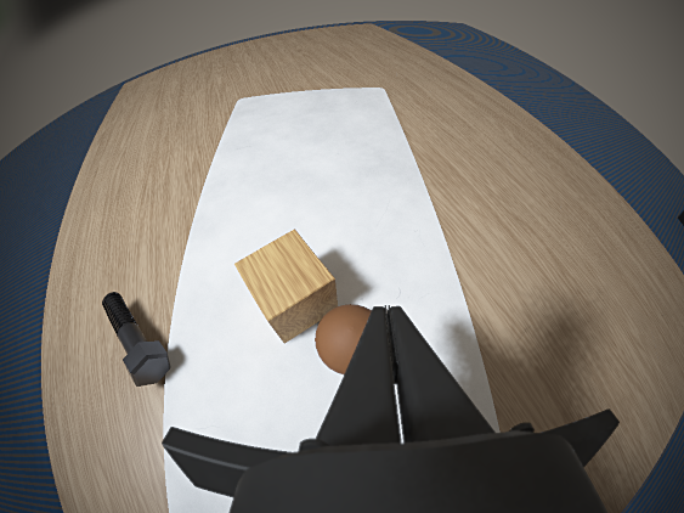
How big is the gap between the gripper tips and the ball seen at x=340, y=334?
roughly 4.5 cm
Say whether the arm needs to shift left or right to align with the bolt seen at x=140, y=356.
My answer: left.
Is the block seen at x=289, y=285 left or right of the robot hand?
Left, judging by the image.
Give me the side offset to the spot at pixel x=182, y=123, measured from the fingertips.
Approximately 27.3 cm to the left.
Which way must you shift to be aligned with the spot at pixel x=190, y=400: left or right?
From what I can see, left.
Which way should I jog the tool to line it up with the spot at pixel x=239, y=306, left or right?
Confirmed: left.
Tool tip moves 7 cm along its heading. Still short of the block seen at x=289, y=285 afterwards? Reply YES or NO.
NO
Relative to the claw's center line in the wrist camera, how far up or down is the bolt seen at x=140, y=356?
Approximately 4.9 cm down.
